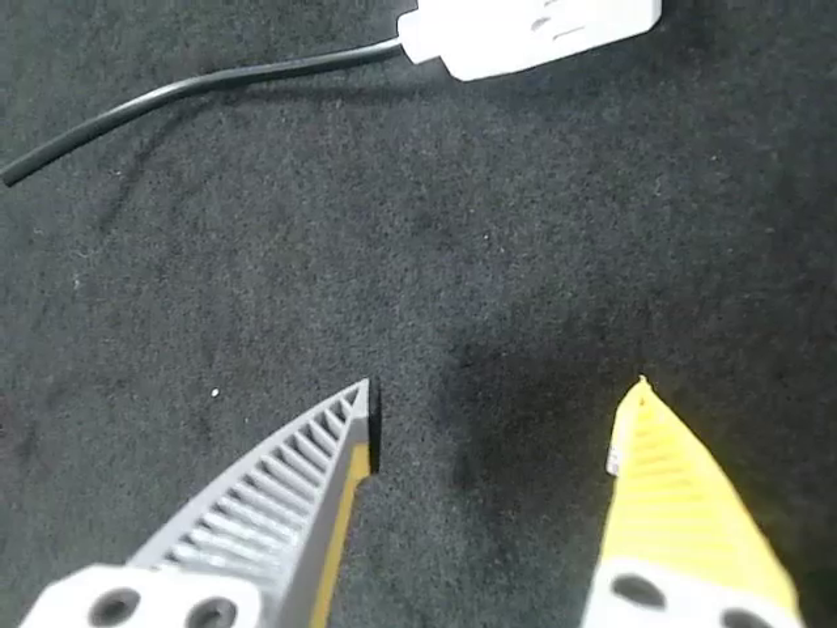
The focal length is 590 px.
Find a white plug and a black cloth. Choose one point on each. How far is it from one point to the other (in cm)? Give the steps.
White plug: pixel (484, 38), depth ≈ 13.2 cm
Black cloth: pixel (506, 245), depth ≈ 14.2 cm
Gap in the image plane ≈ 4.5 cm
Depth gap = 14.2 - 13.2 = 1.0 cm
Straight-line distance = √(gap in the image plane² + depth gap²) = √(4.5² + 1.0²) = 4.6 cm
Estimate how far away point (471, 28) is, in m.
0.13
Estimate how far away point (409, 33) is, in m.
0.14
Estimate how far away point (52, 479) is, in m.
0.18
